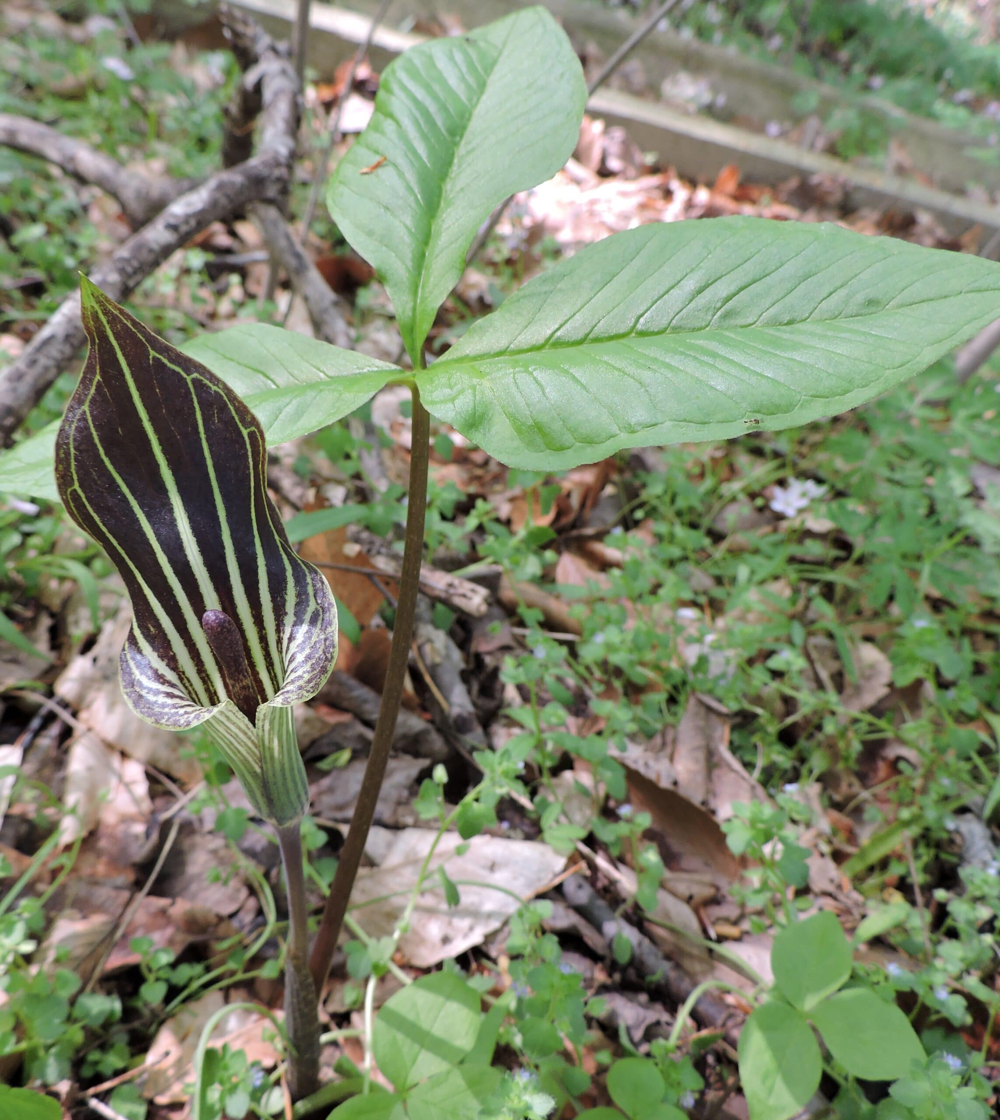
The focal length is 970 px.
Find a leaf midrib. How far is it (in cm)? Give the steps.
Pixel: (660, 333)
Edge pixels: (431, 369), (955, 297)
Size in the image = sqrt((955 - 431)**2 + (369 - 297)**2) = 529 px
Actual size ~ 10.0 cm
Depth = focal length * actual size / size in the image = 970 * 10.0 / 529 = 18.3 cm
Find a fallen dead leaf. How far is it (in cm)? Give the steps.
Pixel: (431, 905)
Edge pixels: (353, 905), (563, 865)
Size in the image = sqrt((563 - 353)**2 + (905 - 865)**2) = 214 px
Actual size ~ 6.4 cm
Depth = focal length * actual size / size in the image = 970 * 6.4 / 214 = 29.0 cm
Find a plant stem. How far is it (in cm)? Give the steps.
Pixel: (385, 711)
Edge pixels: (318, 989), (417, 389)
Size in the image = sqrt((417 - 318)**2 + (989 - 389)**2) = 608 px
Actual size ~ 12.8 cm
Depth = focal length * actual size / size in the image = 970 * 12.8 / 608 = 20.4 cm
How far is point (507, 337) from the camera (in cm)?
18.4
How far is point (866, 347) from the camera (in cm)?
16.7
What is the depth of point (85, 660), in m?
0.328
